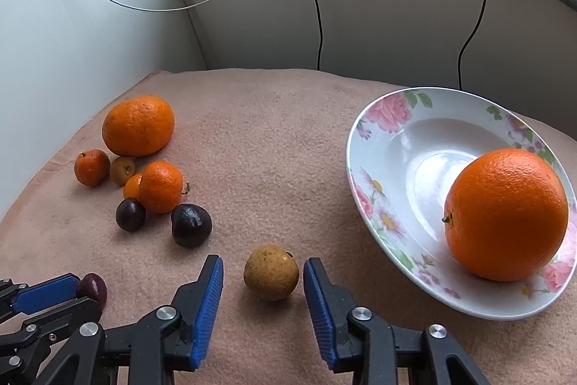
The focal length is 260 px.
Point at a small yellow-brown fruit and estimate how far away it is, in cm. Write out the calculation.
Pixel: (271, 272)
Opposite edges: (248, 257), (294, 289)
Span in pixels = √((294 − 248)² + (289 − 257)²) = 56 px
Physical span ≈ 2.7 cm
Distance from the camera = focal length × physical span / span in pixels = 260 × 2.7 / 56 = 12.5 cm
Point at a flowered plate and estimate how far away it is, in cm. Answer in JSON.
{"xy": [386, 167], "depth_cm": 14.7}
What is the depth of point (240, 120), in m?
0.237
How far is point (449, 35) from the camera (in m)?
0.243
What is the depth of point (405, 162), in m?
0.156
